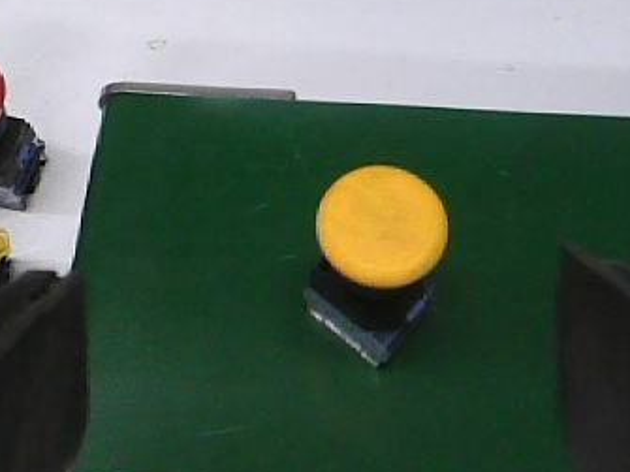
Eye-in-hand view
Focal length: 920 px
**The yellow button at [380, 219] — how wide is it in reality? Answer in a sentence.**
It measures about 3.9 centimetres.

**At what distance from the camera does the yellow button at [380, 219] appear? Answer in a sentence.**
I'd say 27.5 centimetres.

